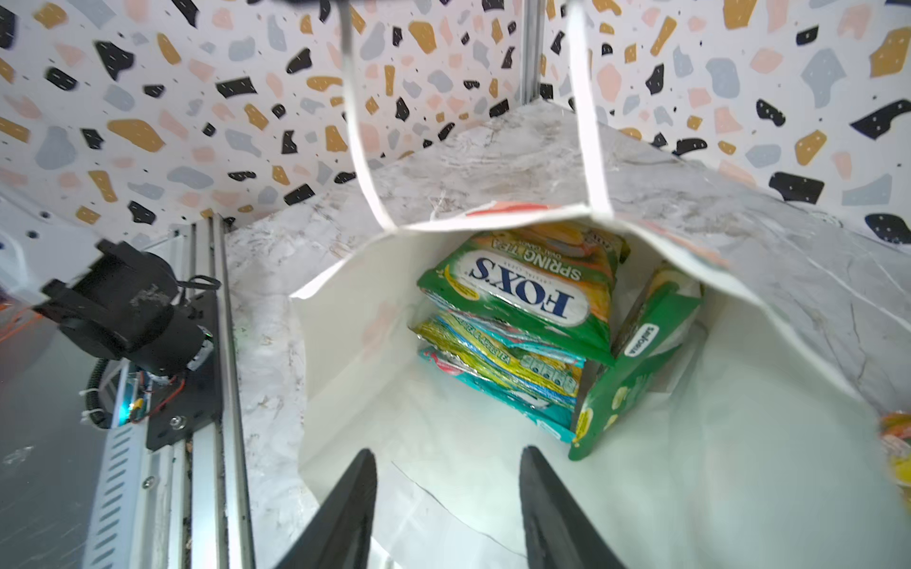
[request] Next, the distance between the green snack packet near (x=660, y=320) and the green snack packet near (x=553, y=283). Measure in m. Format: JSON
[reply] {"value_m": 0.077}
